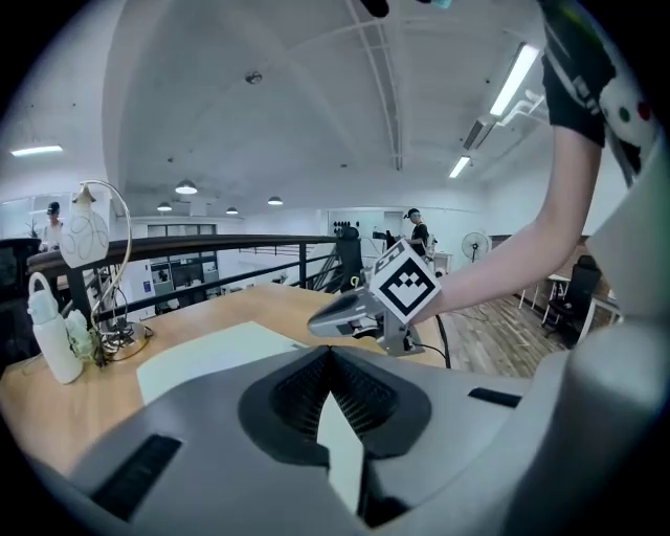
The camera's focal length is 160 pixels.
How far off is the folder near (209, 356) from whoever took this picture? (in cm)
Somewhere near 22.2 centimetres.
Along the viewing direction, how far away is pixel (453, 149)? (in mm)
Looks like 2654 millimetres.
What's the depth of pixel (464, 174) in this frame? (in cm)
338.7 centimetres from the camera.
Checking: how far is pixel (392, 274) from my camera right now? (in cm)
It's about 16.7 centimetres away.
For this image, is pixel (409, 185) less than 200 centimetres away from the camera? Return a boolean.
False
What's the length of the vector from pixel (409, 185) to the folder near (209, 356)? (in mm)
I'd say 5323 millimetres.
